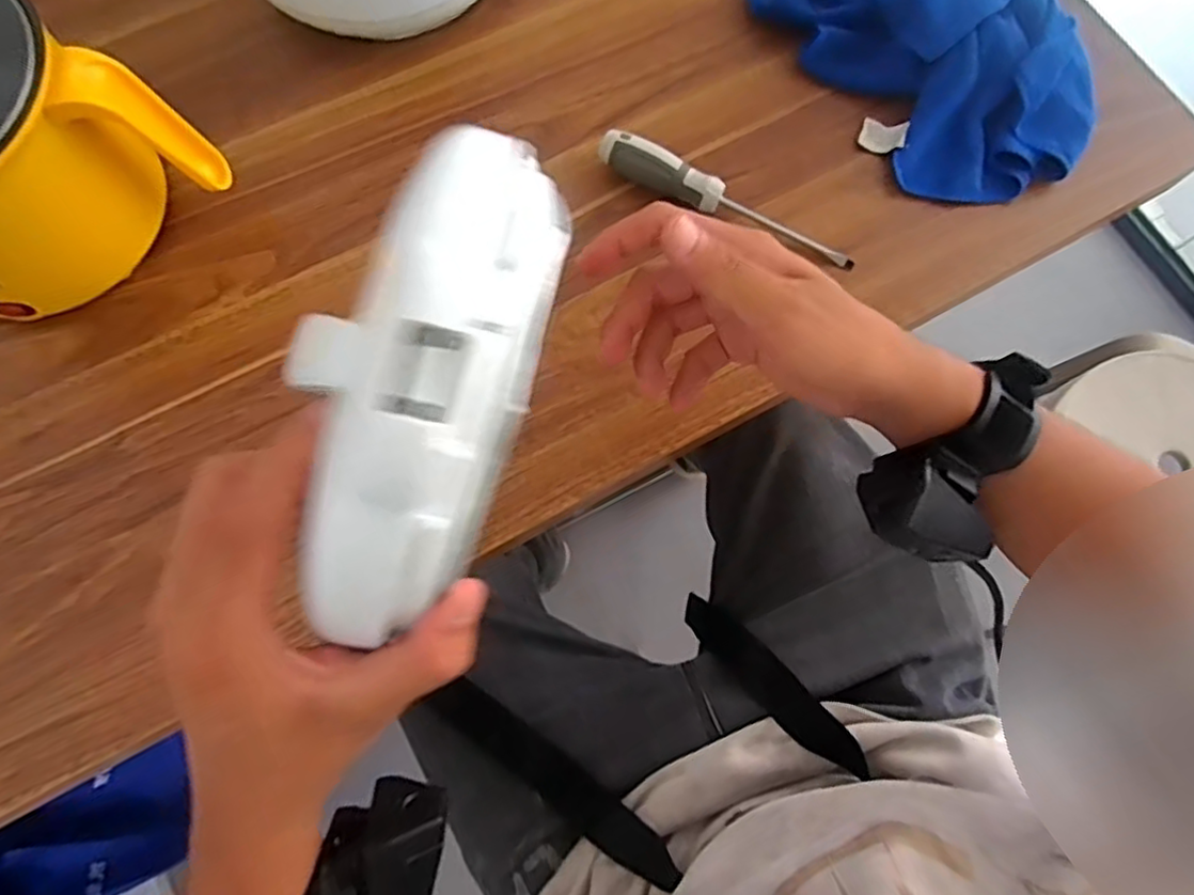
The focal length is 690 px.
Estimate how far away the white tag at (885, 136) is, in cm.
49.1
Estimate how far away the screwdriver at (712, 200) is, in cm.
46.3
